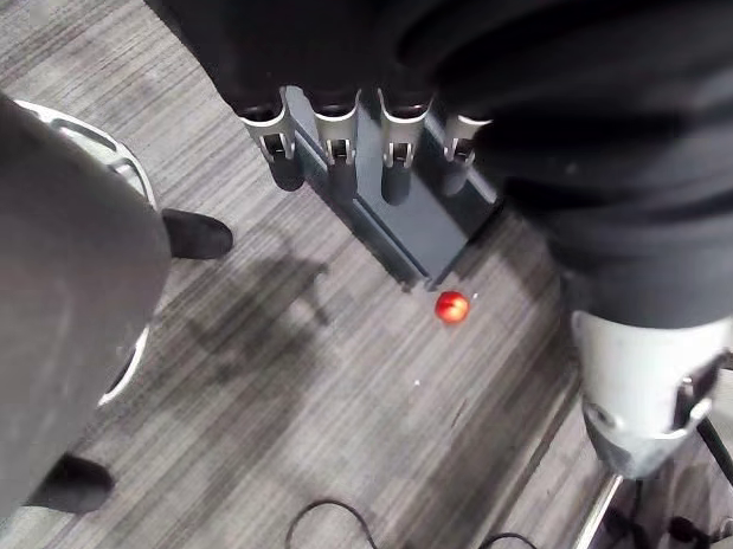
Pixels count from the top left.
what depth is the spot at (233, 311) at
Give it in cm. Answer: 56.1
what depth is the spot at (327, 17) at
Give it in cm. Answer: 6.3
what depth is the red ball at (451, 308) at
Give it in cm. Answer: 60.9
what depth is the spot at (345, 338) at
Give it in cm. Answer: 60.9
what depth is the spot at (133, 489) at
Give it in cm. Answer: 52.2
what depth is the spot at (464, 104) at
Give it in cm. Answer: 6.7
